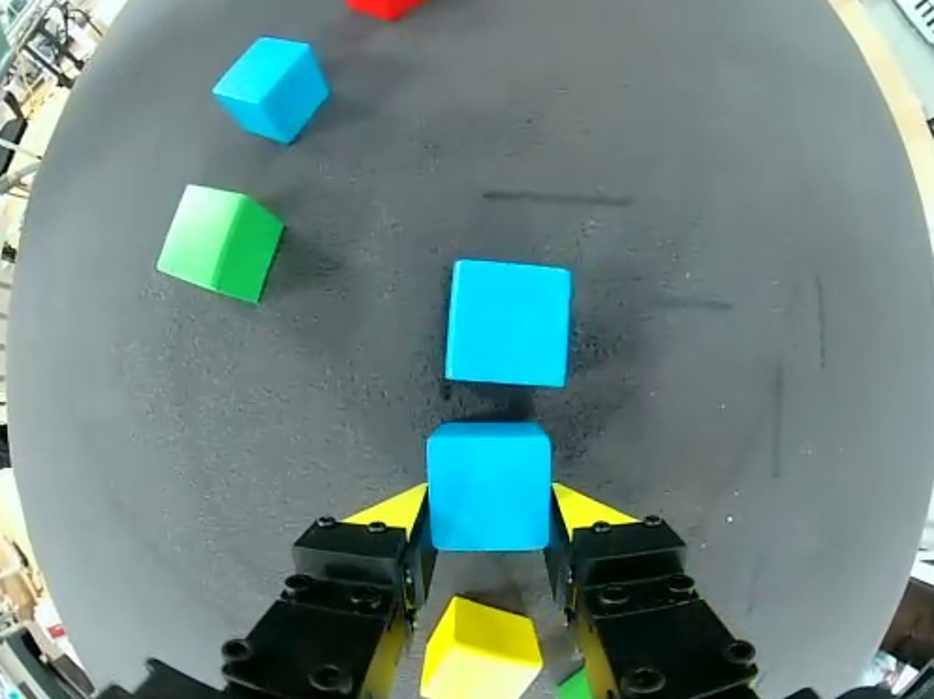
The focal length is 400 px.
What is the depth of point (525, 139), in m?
0.130
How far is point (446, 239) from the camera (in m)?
0.126
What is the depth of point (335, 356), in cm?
12.2
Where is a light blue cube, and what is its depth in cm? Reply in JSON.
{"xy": [512, 310], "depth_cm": 9.7}
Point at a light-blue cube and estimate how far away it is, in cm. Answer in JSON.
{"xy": [485, 466], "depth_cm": 8.9}
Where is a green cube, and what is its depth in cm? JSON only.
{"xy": [222, 237], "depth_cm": 9.2}
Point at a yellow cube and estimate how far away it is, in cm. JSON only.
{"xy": [482, 651], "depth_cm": 9.1}
